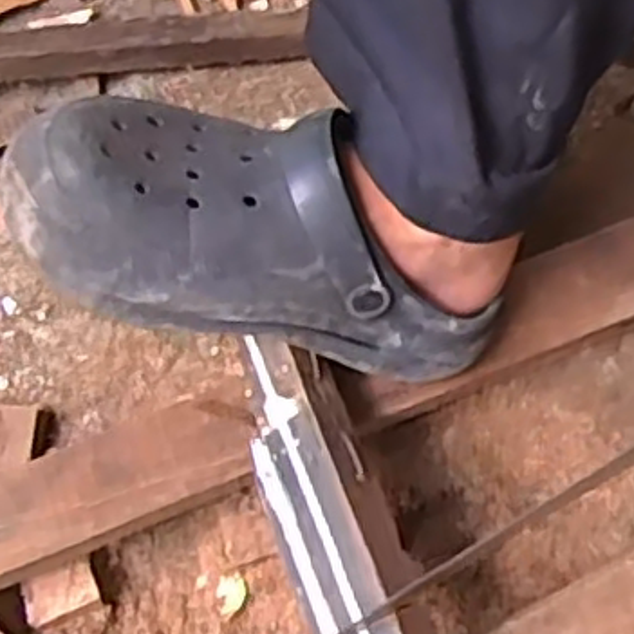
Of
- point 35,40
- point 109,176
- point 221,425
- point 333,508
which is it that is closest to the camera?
point 109,176

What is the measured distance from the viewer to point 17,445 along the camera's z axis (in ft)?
2.094

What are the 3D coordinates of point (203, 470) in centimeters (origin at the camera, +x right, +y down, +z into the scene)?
(-6.3, 8.5, 58.4)

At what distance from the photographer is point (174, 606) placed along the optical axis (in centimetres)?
63.3

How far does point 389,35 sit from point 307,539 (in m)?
0.250

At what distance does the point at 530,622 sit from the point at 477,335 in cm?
15.2

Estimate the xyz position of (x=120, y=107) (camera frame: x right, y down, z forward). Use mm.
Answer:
(-96, -103, 509)

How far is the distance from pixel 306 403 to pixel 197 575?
161 millimetres

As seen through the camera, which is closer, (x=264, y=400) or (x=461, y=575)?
(x=264, y=400)

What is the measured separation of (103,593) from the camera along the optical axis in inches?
24.82

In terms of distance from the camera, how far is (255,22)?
0.690m

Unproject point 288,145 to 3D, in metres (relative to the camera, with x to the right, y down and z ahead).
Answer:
(-0.014, -0.084, 0.508)

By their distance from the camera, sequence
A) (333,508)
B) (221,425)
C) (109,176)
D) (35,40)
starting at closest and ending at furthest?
(109,176) → (333,508) → (221,425) → (35,40)

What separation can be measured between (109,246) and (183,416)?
15.0 cm

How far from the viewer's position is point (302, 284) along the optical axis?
0.506 m

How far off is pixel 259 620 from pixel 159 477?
4.49 inches

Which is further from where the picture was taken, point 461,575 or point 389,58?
point 461,575

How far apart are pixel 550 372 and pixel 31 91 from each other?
39.4cm

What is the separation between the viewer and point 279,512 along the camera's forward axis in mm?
546

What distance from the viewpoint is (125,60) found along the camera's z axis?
0.690 metres

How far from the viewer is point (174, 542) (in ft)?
2.112

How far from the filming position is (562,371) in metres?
0.648

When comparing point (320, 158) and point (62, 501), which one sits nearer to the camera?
point (320, 158)
